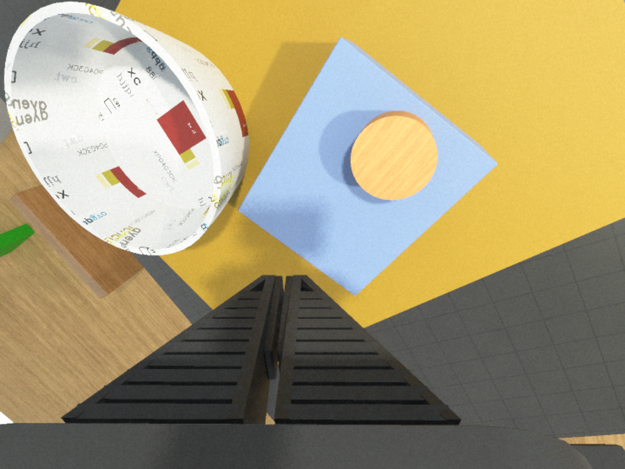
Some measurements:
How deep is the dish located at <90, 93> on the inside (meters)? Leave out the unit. 0.053
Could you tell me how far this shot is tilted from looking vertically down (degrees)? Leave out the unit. 31
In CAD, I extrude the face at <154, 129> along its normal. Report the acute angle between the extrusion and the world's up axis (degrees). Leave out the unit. 0
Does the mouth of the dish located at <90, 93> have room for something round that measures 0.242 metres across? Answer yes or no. no
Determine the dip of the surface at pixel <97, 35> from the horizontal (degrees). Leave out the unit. 79
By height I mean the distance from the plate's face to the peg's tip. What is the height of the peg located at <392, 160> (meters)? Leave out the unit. 0.020
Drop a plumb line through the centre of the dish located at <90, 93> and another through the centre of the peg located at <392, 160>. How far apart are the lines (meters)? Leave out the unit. 0.166
